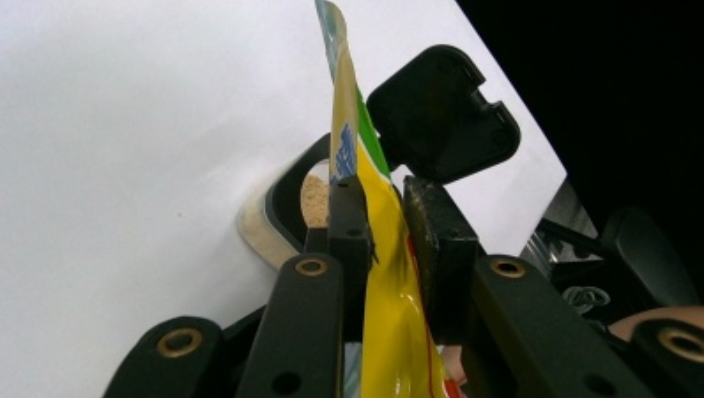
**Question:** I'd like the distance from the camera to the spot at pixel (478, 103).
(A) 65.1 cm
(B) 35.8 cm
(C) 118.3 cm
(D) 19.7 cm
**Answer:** D

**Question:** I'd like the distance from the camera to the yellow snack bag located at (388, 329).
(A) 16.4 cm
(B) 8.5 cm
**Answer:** B

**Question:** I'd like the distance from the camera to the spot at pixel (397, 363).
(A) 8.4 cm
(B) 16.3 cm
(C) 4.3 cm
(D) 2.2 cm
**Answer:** A

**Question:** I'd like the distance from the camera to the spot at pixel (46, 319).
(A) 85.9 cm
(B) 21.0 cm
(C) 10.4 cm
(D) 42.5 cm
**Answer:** B

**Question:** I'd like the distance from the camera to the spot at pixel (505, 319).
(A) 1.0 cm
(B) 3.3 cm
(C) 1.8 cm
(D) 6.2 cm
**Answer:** D

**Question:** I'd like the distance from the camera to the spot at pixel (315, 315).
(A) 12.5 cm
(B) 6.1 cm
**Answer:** B

